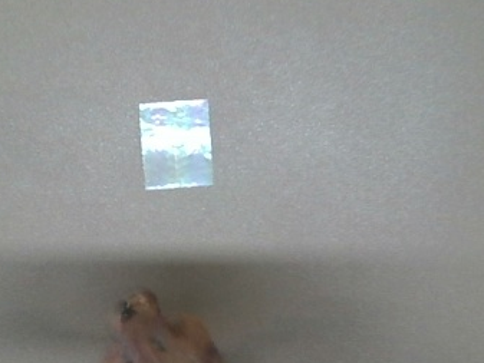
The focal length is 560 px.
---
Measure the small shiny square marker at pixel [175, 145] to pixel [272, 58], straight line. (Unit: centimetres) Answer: approx 4.4 cm
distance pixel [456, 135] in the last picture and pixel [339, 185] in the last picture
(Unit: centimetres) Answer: My estimate is 4.3 cm.
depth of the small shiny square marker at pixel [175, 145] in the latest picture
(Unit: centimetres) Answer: Its depth is about 19.0 cm.
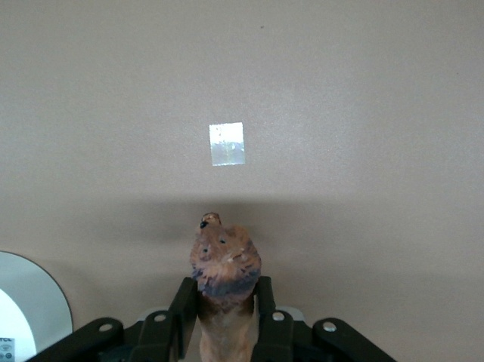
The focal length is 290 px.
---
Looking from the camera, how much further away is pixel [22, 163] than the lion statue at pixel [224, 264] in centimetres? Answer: It's 7.7 cm deeper.
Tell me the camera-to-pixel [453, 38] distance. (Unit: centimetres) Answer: Roughly 20.4 cm.
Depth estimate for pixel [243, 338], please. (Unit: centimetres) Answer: About 15.9 cm from the camera.
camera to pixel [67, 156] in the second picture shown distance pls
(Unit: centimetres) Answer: The camera is 20.8 cm from pixel [67, 156] in the second picture shown.
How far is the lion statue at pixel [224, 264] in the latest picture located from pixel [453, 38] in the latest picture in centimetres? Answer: Best guess: 22.1 cm.
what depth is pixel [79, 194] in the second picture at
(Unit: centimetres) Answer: Around 20.9 cm.
